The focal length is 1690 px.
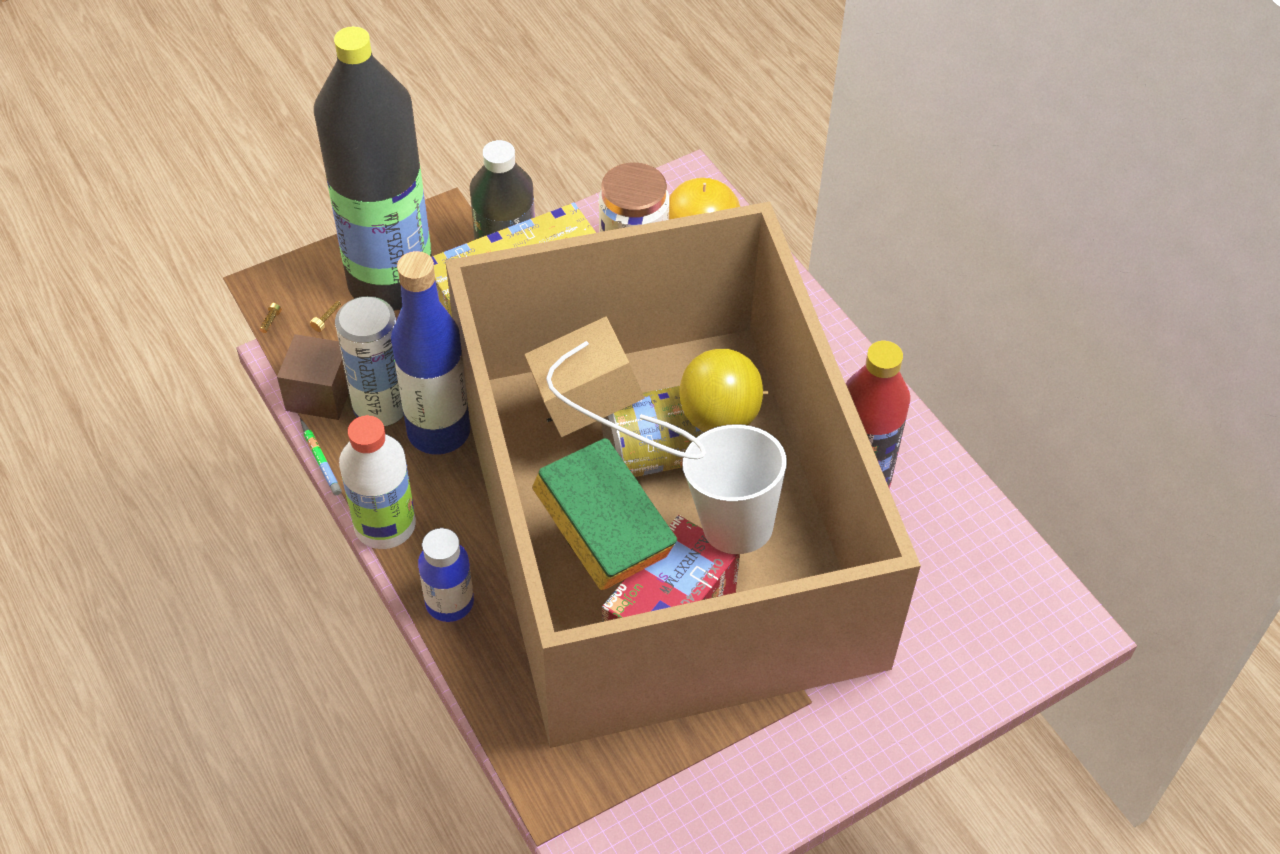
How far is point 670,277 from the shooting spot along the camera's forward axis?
5.147 feet

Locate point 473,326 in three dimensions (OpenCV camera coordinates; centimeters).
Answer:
(-14.3, -8.6, 144.5)

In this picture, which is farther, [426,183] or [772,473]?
[426,183]

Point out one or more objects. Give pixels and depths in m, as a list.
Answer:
- bolt (270, 317): 1.657 m
- pen (321, 460): 1.558 m

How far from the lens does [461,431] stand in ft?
5.13

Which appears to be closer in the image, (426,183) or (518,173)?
(518,173)

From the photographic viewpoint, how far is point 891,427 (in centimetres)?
145.4

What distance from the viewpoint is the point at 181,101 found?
2.72 m

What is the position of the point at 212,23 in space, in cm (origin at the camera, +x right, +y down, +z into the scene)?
(-71.8, -67.7, 283.1)

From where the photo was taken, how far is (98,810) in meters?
2.00

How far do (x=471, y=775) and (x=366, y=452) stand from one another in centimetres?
73.9

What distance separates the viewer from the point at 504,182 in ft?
5.25

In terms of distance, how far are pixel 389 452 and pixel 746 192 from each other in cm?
130.1

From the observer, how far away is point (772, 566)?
1.50 meters

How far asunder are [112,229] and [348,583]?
29.45 inches

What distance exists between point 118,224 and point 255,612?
736 mm

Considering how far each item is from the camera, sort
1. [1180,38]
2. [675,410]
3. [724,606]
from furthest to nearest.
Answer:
1. [675,410]
2. [1180,38]
3. [724,606]

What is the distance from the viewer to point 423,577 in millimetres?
1422
